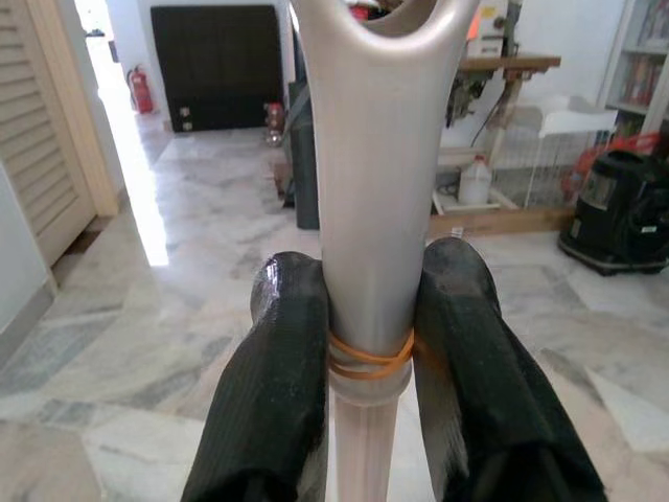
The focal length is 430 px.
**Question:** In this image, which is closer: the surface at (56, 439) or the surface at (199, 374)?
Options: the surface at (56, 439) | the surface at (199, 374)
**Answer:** the surface at (56, 439)

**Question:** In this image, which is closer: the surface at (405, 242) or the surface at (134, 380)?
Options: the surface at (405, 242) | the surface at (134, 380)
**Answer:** the surface at (405, 242)

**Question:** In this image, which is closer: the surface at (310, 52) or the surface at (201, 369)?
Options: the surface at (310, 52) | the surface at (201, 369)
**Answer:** the surface at (310, 52)

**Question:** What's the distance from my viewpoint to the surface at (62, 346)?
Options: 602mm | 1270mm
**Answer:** 1270mm

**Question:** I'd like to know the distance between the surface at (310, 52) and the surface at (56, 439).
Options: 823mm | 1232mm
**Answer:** 1232mm

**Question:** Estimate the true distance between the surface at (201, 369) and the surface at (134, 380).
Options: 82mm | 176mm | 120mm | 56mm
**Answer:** 176mm

